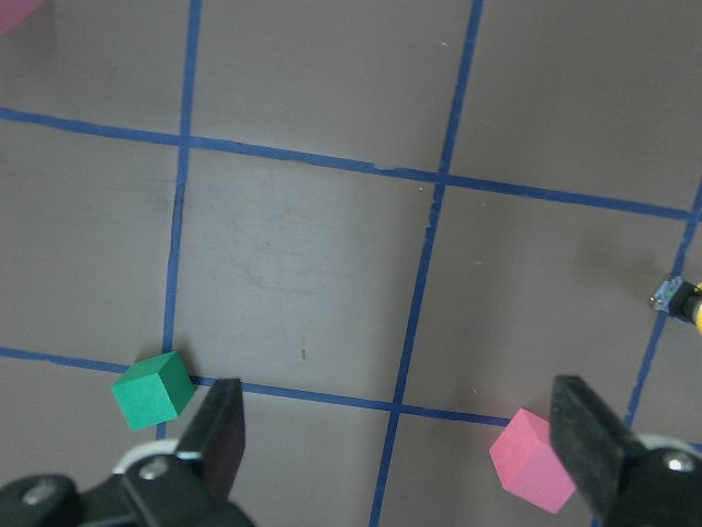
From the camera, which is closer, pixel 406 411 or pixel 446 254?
pixel 446 254

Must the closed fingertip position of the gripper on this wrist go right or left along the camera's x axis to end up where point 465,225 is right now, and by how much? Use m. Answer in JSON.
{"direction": "right", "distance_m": 0.088}

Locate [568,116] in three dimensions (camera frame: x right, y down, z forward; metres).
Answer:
(0.187, -0.130, 0.459)

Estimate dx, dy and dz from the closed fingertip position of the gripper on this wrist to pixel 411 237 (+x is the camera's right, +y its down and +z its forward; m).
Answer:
(0.038, -0.062, 0.328)

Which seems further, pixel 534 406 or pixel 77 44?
pixel 534 406

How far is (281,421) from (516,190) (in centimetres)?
32.9

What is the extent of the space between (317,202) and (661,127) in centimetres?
31.8

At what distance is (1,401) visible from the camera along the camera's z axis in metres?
0.532

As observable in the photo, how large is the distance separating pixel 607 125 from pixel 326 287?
29.7 cm

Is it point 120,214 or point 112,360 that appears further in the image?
point 112,360

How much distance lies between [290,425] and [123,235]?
252 millimetres

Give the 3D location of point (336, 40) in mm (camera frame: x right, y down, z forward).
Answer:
(-21, -193, 447)

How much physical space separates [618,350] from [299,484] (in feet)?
1.173

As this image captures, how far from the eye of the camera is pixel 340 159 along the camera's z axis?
471 millimetres

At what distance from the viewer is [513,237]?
1.593 ft

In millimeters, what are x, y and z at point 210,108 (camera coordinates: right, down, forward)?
(-135, -138, 461)

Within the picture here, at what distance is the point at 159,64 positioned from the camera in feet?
1.486

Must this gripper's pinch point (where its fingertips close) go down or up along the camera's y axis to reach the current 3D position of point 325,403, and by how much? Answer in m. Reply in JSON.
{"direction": "down", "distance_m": 0.107}

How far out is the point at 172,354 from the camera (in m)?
0.508

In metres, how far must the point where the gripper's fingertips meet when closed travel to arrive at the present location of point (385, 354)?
0.360

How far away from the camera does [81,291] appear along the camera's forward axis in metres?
0.503

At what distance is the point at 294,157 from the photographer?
1.545ft

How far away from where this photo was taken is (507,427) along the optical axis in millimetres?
529

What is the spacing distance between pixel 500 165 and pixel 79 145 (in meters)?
0.387

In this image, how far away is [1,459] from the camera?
0.549 meters
